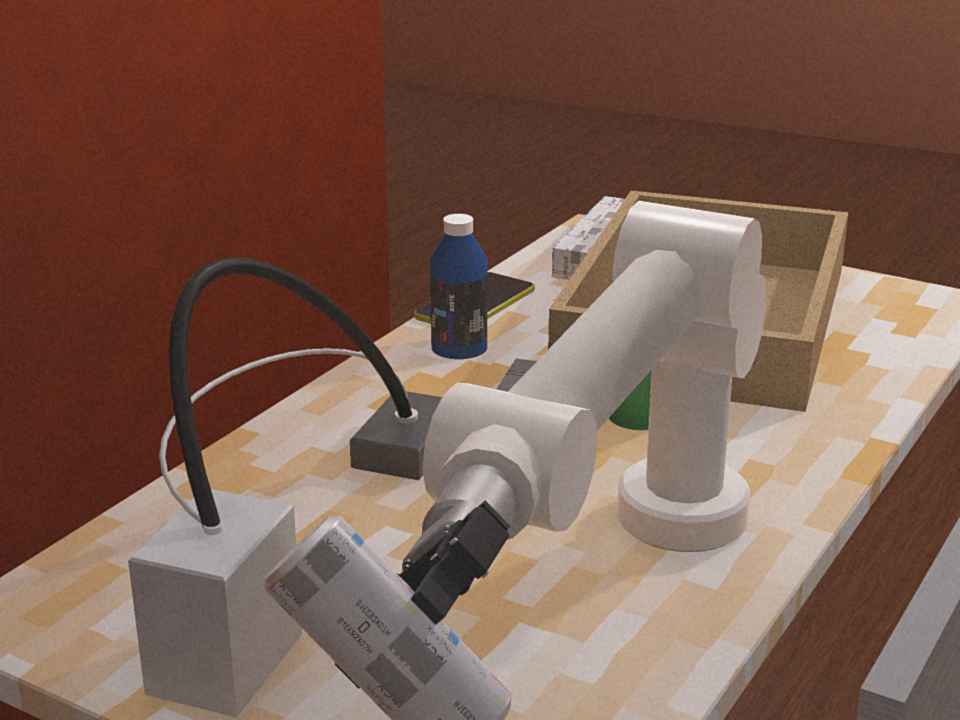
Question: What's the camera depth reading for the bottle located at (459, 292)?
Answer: roughly 149 cm

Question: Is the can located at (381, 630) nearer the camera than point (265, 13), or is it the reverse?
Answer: the can located at (381, 630)

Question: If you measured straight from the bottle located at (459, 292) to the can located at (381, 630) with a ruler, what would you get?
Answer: roughly 80 cm

